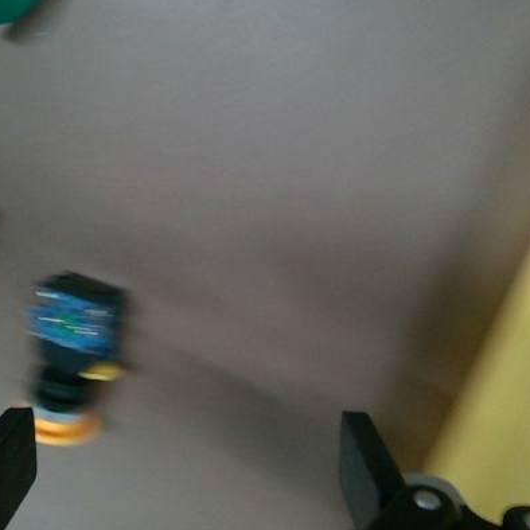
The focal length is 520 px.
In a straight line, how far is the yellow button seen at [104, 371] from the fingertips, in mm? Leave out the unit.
90
